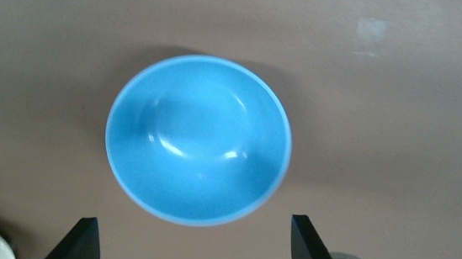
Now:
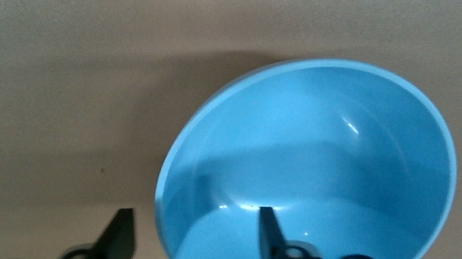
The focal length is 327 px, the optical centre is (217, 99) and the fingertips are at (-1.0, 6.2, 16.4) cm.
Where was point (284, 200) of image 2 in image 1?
[192, 147]
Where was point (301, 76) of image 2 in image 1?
[217, 68]
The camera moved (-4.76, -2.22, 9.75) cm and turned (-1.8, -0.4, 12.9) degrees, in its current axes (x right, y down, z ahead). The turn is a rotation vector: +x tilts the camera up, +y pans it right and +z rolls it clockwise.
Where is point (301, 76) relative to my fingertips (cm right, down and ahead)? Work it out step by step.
Match in image 1: (217, 68)
Lens distortion: small
Without the rotation = (217, 68) rotated by (1.8, 0.4, -12.9) degrees = (211, 58)
Disparity in x = 211 - 301 = -90 px
Pixels from centre = 211 - 217 = -6 px
Depth = (focal length × move right - pixels from centre × move ahead) / disparity = (327 × (-4.76) - (-6) × 9.75) / (-90) = (-1556.52 - (-58.5)) / (-90) = -1498.02 / (-90) = 16.6 cm
Right of the camera = (x - centre x) × depth / focal length = (301 - 217) × 16.6 / 327 = 4.3 cm
Down from the camera = (y - centre y) × depth / focal length = (76 - 99) × 16.6 / 327 = -1.2 cm
Offset = (right, down, depth) - fingertips = (4.3, -1.2, 16.6) - (-1.0, 6.2, 16.4) = (5.3, -7.4, 0.2) cm
Between the fingers? no
